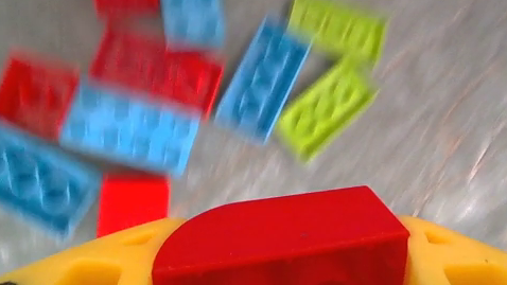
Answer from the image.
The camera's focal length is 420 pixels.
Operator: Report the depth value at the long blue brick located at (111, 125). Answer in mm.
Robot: Roughly 210 mm.
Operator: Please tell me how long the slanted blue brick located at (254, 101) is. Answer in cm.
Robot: Roughly 6.3 cm.
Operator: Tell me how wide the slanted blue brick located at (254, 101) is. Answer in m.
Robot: Roughly 0.032 m.
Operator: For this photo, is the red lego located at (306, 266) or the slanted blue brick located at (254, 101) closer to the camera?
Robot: The red lego.
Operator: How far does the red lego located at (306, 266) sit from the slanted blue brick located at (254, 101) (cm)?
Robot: Roughly 16.9 cm.
